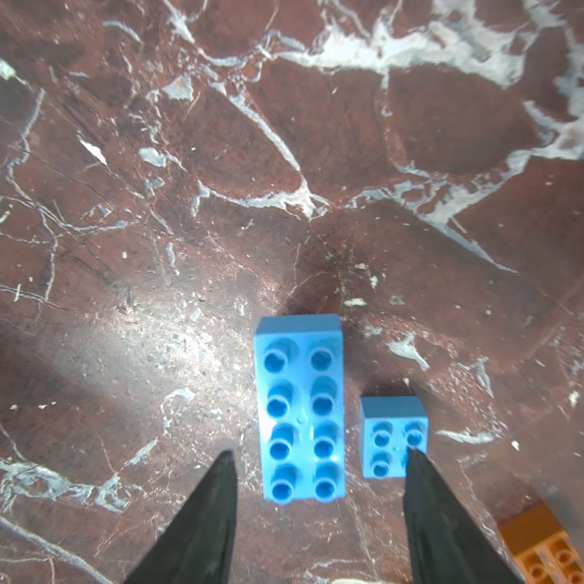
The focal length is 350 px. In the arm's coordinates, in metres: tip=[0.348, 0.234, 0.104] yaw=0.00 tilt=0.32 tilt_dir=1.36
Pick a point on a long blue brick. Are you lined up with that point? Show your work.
Long blue brick: at (300, 410)
Where the gripper would land: (316, 409)
Gap right in the image ~ -0.006 m
Gap up in the image ~ -0.001 m
Image right, in the arm's axes = (cos(yaw), sin(yaw)) = (cos(0.00), sin(0.00)) = (1.000, 0.000)
Image up, in the arm's axes = (-sin(yaw), cos(yaw)) = (0.000, 1.000)
Move = gap right * image right + gap up * image up = -0.006 * (1.000, 0.000) + (-0.001) * (0.000, 1.000) = (-0.006, -0.001) m
Goal = tip + move = (0.348, 0.234) + (-0.006, -0.001) = (0.342, 0.233) m
Distance to move = sqrt((-0.006)**2 + (-0.001)**2) = 0.006 m
Lined up (within 0.02 m)? 0.006 < 0.02, so yes
